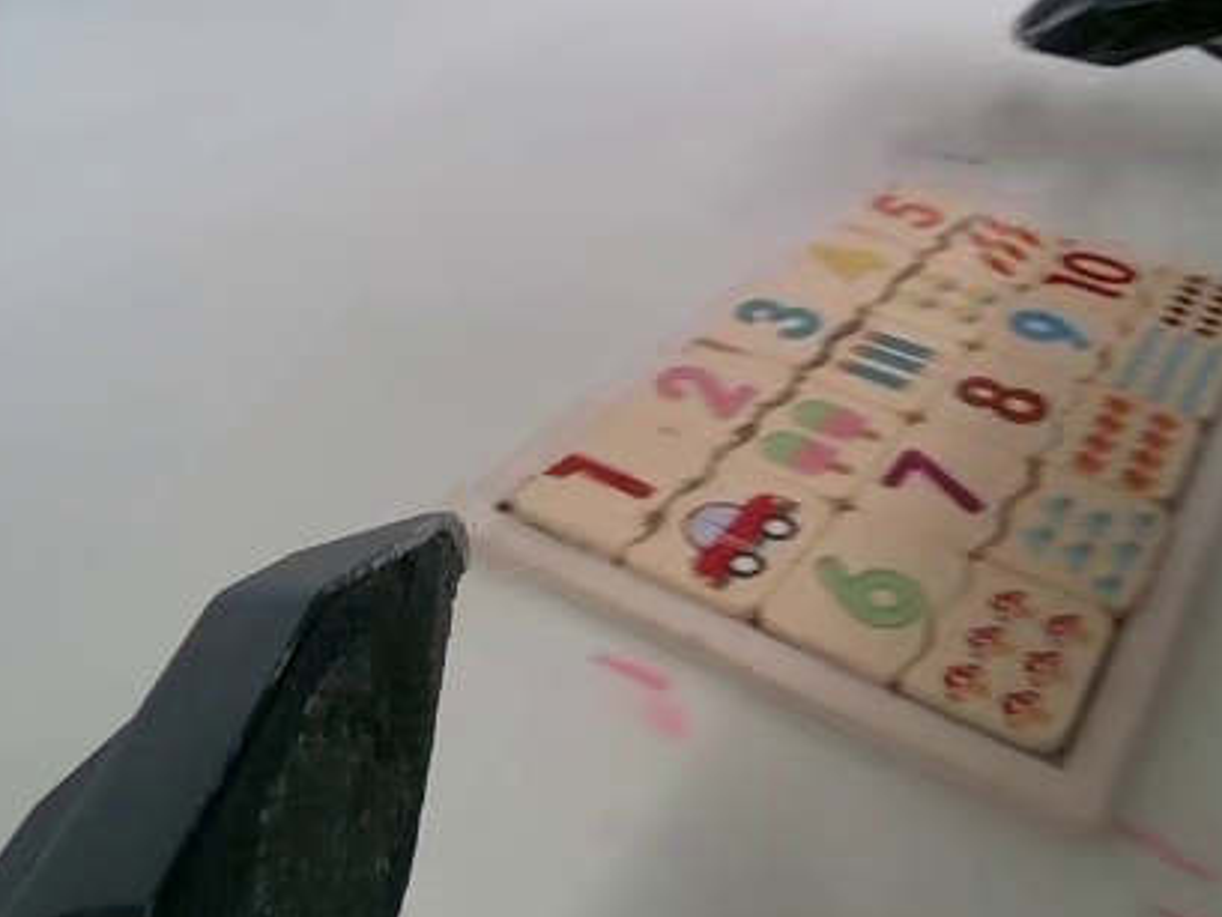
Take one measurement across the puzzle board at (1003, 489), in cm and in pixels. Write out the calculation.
Real size ≈ 12.3 cm
Edge pixels: (679, 347), (1196, 574)
Size in pixels = √((1196 − 679)² + (574 − 347)²) = 565 px
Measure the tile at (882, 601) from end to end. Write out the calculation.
Real size ≈ 2.7 cm
Edge pixels: (797, 562), (930, 624)
Size in pixels = √((930 − 797)² + (624 − 562)²) = 147 px
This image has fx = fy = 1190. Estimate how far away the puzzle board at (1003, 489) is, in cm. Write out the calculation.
Depth = focal length × real size ÷ size in pixels = 1190 × 12.3 ÷ 565 = 25.9 cm
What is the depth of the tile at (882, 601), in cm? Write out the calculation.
Depth = focal length × real size ÷ size in pixels = 1190 × 2.7 ÷ 147 = 21.9 cm
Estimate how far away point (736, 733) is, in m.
0.19
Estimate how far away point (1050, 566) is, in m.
0.23
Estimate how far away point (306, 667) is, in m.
0.07
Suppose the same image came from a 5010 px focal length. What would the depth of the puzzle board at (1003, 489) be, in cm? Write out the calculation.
Depth = focal length × real size ÷ size in pixels = 5010 × 12.3 ÷ 565 = 109.1 cm
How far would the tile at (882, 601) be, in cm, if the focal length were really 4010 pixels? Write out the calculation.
Depth = focal length × real size ÷ size in pixels = 4010 × 2.7 ÷ 147 = 73.7 cm
